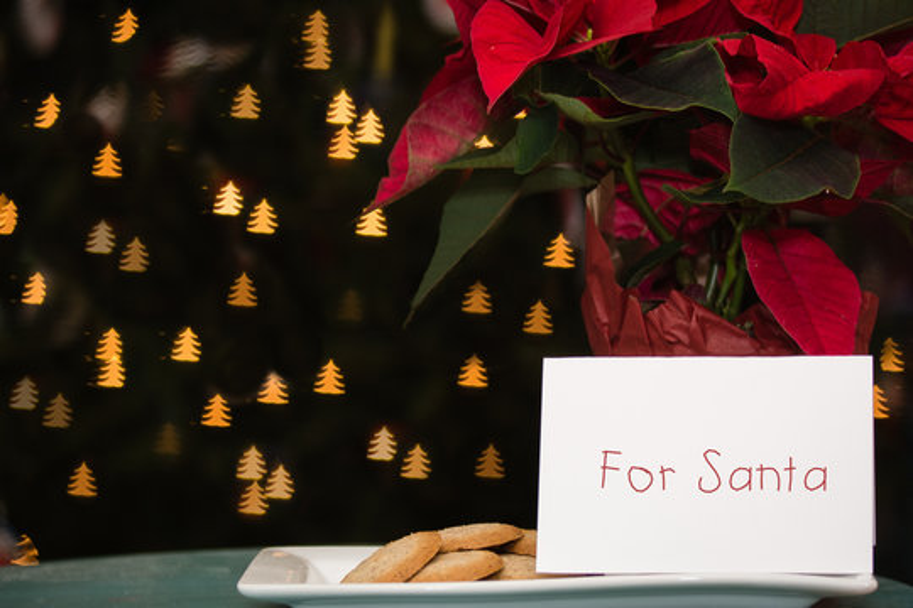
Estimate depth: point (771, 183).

62.1 cm

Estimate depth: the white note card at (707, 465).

66.6 cm

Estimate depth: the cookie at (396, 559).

68.9 cm

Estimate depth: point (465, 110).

72.2 cm

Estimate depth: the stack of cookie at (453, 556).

69.6 cm

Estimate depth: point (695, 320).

69.0 cm

